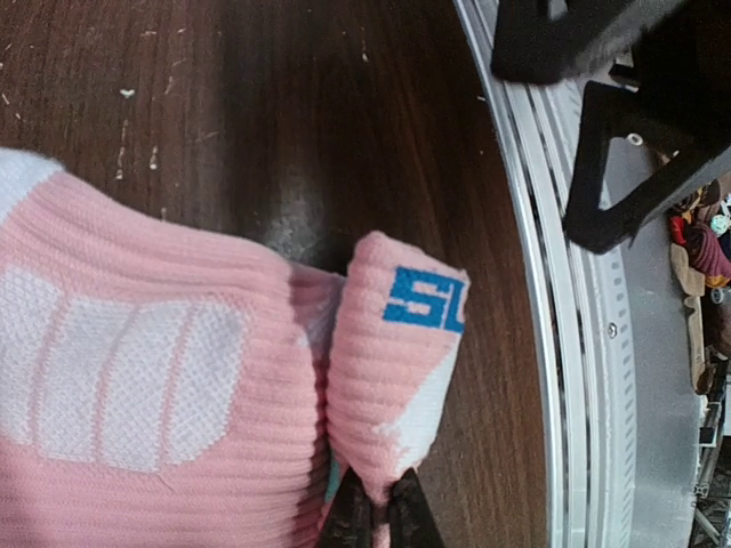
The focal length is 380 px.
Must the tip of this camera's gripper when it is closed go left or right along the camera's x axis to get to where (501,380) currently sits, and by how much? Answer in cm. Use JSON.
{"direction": "right", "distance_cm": 5.1}

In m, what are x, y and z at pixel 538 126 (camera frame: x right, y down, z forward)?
(0.095, -0.093, 0.198)

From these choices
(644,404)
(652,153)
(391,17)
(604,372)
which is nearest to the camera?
(391,17)

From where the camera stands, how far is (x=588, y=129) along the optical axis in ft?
0.41

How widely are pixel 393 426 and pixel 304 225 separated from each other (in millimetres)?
60

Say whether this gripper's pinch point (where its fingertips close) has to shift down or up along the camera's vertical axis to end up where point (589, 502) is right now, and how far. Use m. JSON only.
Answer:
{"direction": "down", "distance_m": 0.085}

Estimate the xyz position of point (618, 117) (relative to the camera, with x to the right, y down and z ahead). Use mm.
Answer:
(94, -65, 119)

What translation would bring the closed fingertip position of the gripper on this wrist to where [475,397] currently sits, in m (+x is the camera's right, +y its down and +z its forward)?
(0.037, -0.010, 0.046)

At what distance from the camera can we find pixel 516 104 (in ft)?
0.62

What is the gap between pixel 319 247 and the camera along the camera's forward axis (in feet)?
0.36

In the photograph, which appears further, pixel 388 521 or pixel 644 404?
pixel 644 404

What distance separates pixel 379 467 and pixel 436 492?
61mm

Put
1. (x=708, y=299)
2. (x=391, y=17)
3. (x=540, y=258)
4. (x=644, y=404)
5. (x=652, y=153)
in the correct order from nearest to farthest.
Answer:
(x=391, y=17)
(x=540, y=258)
(x=644, y=404)
(x=652, y=153)
(x=708, y=299)

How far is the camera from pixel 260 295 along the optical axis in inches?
3.37

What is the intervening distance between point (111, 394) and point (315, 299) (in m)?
0.05

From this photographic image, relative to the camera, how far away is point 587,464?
0.19 m

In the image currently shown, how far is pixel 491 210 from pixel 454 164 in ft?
0.09

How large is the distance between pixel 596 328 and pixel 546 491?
0.10 metres

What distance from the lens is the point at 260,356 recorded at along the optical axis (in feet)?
0.28

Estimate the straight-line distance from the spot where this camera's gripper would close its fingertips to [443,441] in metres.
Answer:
0.04

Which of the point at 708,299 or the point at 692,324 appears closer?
the point at 692,324

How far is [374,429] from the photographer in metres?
0.08

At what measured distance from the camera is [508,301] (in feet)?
0.52

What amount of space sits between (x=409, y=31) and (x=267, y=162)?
0.10 metres

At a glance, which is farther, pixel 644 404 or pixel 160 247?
pixel 644 404

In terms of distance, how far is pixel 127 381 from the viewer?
68 mm

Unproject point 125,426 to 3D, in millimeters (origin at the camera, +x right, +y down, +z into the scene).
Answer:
(-53, 30, 66)
